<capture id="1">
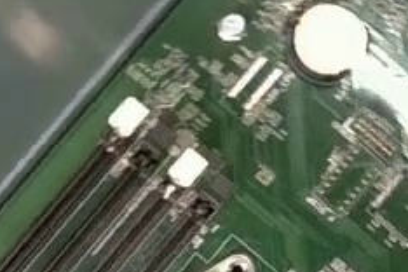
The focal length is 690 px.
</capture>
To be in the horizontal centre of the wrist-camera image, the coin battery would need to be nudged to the left.
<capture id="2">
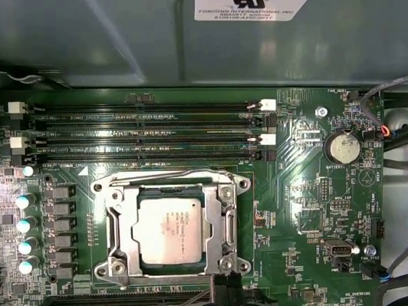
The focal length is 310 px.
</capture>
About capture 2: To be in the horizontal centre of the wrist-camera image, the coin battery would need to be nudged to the left.
